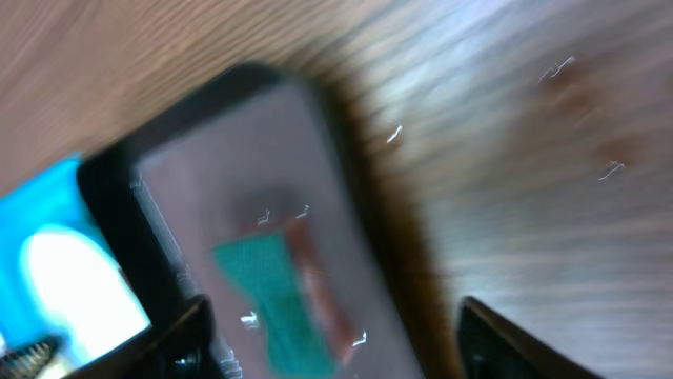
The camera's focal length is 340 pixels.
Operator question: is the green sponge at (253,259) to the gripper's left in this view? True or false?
true
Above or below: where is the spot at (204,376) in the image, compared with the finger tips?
below
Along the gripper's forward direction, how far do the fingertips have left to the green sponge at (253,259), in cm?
9.6
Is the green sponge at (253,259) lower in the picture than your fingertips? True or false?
false
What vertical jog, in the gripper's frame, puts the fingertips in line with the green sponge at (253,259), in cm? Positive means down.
5.3
